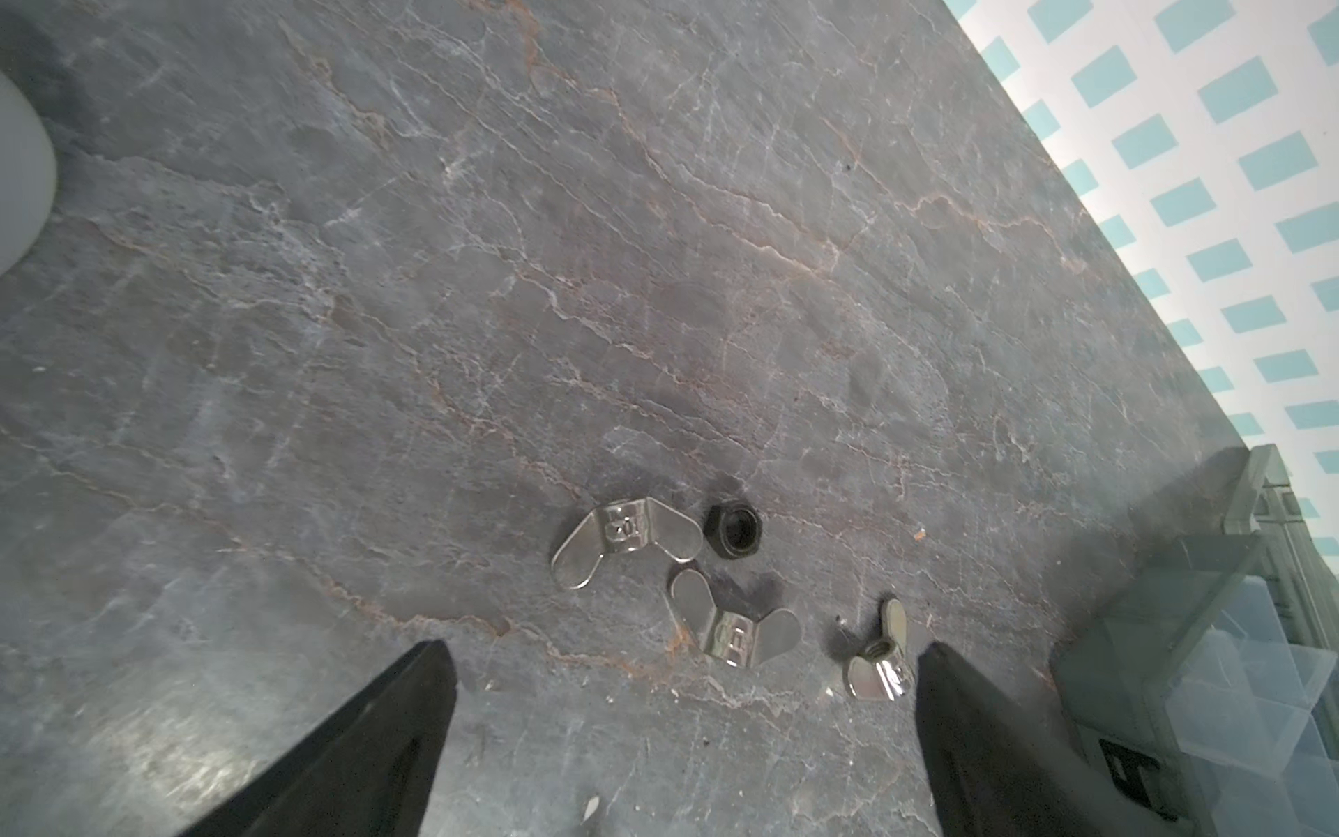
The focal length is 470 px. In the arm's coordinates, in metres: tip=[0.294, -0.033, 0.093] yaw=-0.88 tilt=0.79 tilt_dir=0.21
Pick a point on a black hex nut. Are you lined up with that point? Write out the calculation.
Black hex nut: at (736, 531)
Where the gripper would land if it went straight down: (573, 606)
Gap right in the image ≈ 0.067 m
Gap up in the image ≈ 0.023 m
Image right, in the arm's axes = (cos(yaw), sin(yaw)) = (cos(-0.88), sin(-0.88)) = (0.637, -0.771)
Image up, in the arm's axes = (-sin(yaw), cos(yaw)) = (0.771, 0.637)
Move = gap right · image right + gap up · image up = 0.067 · (0.637, -0.771) + 0.023 · (0.771, 0.637) = (0.060, -0.037) m
Target = tip + move = (0.294, -0.033) + (0.060, -0.037) = (0.354, -0.070) m
Length of the move = √(0.060² + (-0.037)²) = 0.070 m
Lined up (within 0.02 m)? 0.070 ≥ 0.02, so no
